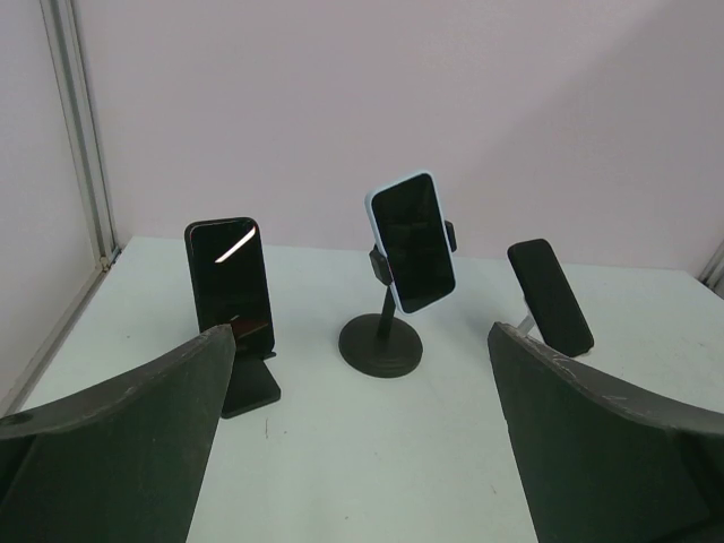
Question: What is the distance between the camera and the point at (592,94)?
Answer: about 70.1 cm

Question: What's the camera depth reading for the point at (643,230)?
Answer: about 86.2 cm

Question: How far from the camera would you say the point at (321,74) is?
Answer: about 63.4 cm

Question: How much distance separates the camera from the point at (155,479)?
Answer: about 9.8 cm

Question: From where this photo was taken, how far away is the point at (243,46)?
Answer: about 60.2 cm

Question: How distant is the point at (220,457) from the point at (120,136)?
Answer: about 49.0 cm

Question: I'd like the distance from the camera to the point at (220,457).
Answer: about 42.6 cm

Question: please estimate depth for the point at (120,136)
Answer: about 64.3 cm

